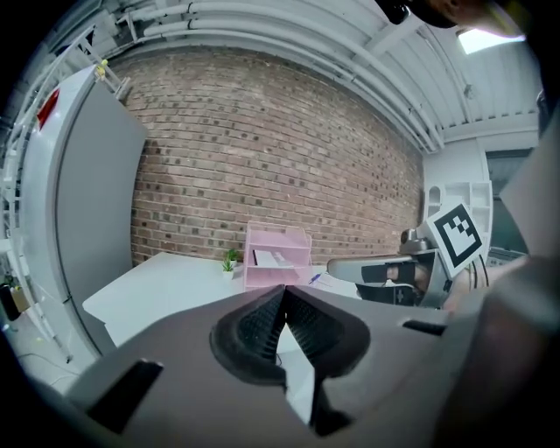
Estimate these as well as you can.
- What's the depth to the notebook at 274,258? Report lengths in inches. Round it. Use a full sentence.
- Looking through the camera, the notebook at 274,258 is about 21 inches away.
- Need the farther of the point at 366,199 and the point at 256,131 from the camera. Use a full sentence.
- Between the point at 366,199 and the point at 256,131, the object deeper in the scene is the point at 366,199.
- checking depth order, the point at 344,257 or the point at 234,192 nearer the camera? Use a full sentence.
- In the depth comparison of the point at 344,257 and the point at 234,192, the closer one is the point at 234,192.
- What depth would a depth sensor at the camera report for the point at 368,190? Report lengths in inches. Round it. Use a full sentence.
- The photo places the point at 368,190 at a depth of 43 inches.
